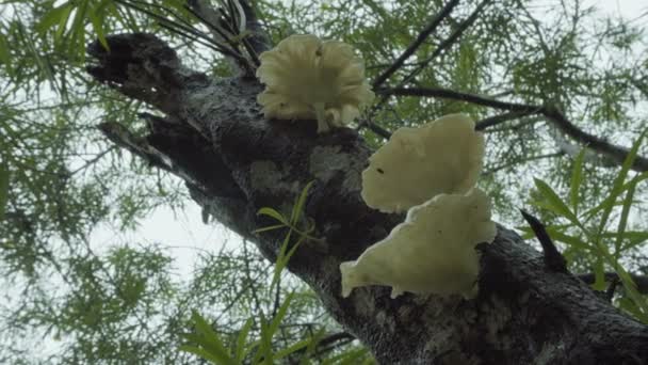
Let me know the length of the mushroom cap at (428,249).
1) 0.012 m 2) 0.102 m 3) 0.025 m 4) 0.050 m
2
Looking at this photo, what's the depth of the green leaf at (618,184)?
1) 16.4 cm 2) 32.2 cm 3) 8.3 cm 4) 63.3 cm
4
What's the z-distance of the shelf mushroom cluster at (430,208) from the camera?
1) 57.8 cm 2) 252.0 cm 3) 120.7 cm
1
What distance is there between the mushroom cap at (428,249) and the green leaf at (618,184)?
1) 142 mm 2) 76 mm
1
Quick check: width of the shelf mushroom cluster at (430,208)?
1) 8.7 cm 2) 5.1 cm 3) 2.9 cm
1
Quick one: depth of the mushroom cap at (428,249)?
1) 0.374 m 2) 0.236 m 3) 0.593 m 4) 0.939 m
3
